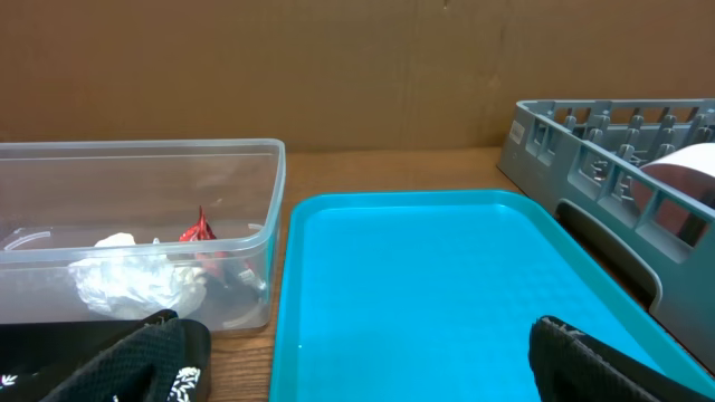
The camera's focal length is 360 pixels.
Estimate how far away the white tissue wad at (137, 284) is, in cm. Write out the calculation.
True span ≈ 7.9 cm
Opposite edges: (76, 284), (202, 284)
Span in the image = 202 - 76 = 126 px
Distance = focal length * true span / span in the image = 360 * 7.9 / 126 = 22.6 cm
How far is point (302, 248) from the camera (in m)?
0.38
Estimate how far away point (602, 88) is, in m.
0.62
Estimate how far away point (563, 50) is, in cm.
57.2
